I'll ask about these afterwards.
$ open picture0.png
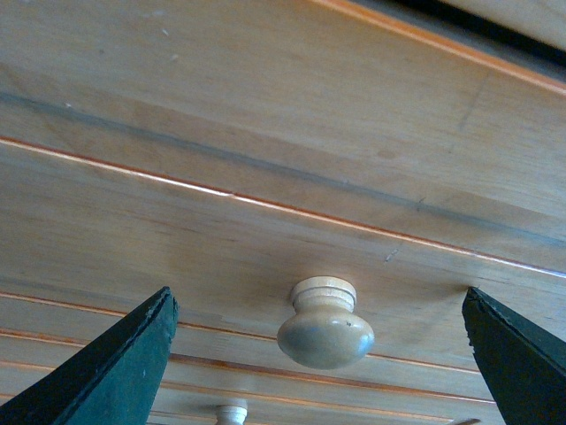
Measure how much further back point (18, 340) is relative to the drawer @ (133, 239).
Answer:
5.4 centimeters behind.
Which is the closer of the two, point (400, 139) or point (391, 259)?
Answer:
It looks like point (400, 139) is nearer.
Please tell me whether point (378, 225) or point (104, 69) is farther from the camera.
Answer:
Point (378, 225) is further away.
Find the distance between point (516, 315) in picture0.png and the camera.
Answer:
Approximately 8.4 centimeters.
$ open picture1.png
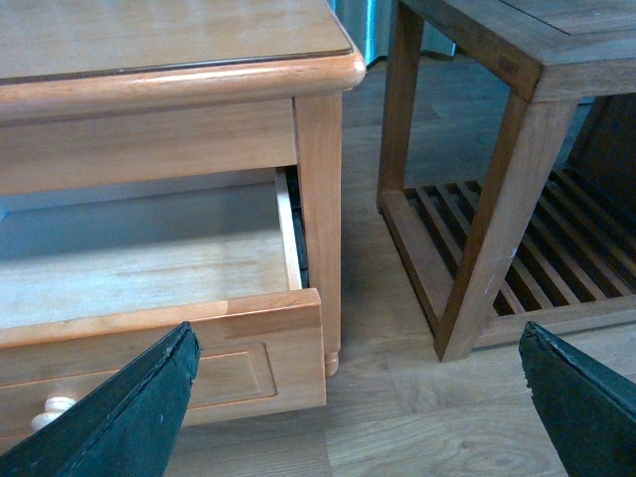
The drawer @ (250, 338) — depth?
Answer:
Roughly 25.0 centimeters from the viewpoint.
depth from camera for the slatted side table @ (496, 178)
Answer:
The camera is 40.2 centimeters from the slatted side table @ (496, 178).
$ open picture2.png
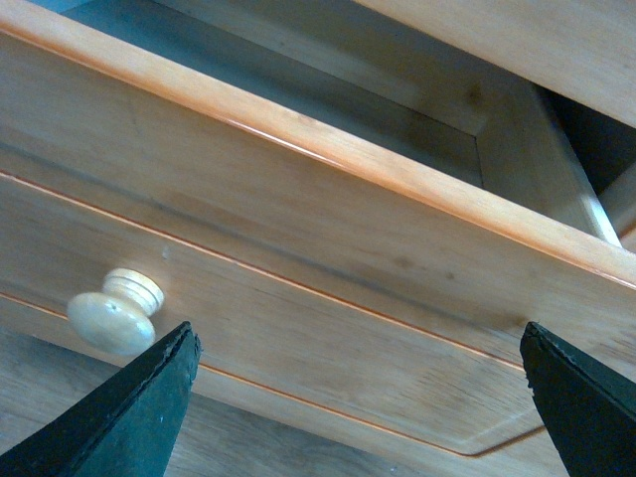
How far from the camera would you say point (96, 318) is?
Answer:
Roughly 11.2 centimeters from the viewpoint.
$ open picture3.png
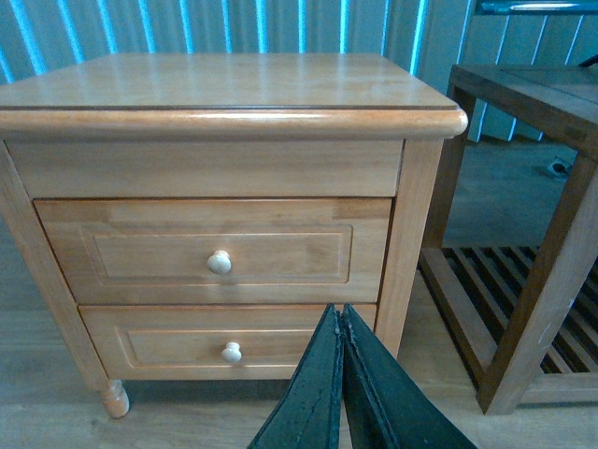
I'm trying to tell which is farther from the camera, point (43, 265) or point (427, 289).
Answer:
Point (427, 289) lies farther out.
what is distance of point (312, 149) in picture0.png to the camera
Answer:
Its depth is about 6.4 centimeters.
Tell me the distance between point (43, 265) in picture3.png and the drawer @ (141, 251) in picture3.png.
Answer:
It comes to 11.6 centimeters.
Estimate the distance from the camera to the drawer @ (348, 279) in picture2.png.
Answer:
It's roughly 9.8 centimeters from the lens.
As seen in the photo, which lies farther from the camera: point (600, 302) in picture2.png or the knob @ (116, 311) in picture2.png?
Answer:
The knob @ (116, 311) in picture2.png, it's more distant.
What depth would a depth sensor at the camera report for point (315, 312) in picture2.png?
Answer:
11.1 centimeters or so.
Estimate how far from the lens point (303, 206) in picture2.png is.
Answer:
Estimated at 8.4 centimeters.
